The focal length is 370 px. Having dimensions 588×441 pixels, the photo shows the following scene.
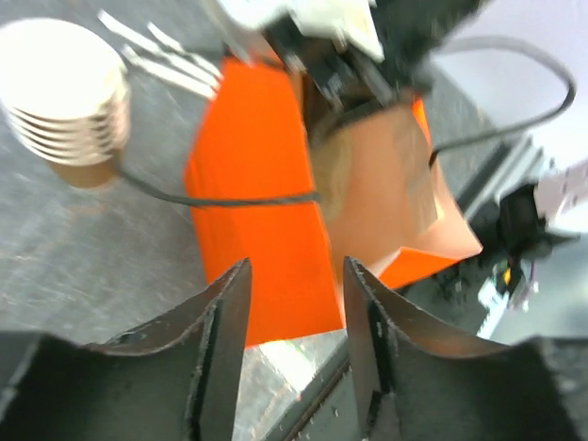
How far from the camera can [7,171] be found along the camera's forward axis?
0.39 metres

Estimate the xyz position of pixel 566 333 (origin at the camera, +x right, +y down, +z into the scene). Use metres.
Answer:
(0.420, 0.173, 0.554)

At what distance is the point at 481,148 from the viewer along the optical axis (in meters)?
0.65

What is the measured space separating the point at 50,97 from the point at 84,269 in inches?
7.13

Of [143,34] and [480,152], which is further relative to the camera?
[480,152]

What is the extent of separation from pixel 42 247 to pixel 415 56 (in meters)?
0.38

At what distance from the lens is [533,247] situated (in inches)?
17.08

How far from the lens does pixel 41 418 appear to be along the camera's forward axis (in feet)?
0.12

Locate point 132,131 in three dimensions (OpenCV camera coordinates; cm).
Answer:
(-19.6, -10.8, 44.9)

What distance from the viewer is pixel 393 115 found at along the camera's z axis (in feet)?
0.85

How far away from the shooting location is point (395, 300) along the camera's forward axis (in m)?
0.10

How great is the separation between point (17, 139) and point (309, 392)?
42.2 centimetres

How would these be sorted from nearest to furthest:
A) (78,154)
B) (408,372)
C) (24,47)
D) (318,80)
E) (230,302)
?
(408,372) → (230,302) → (318,80) → (24,47) → (78,154)

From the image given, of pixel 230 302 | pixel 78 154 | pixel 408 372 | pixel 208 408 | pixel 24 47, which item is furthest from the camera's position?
pixel 78 154

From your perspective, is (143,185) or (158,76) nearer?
(143,185)

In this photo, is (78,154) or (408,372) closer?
(408,372)

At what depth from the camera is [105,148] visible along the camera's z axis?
32.9cm

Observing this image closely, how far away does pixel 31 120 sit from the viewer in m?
0.27

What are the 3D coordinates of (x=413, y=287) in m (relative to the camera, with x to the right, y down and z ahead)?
(0.161, 0.091, 0.495)

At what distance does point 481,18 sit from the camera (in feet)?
2.08

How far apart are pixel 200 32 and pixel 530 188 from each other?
0.49 metres

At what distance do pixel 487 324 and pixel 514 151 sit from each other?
35.2 cm

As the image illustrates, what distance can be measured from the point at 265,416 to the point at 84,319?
0.21m
